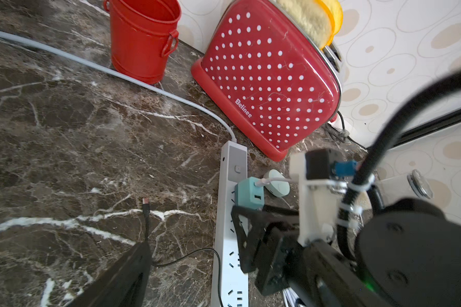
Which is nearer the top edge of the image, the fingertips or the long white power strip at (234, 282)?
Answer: the fingertips
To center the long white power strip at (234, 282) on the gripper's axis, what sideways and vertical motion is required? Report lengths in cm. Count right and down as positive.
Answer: [1.1, 16.1]
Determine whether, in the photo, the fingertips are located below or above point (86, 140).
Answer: below
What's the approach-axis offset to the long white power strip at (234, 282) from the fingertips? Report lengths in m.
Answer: 0.072
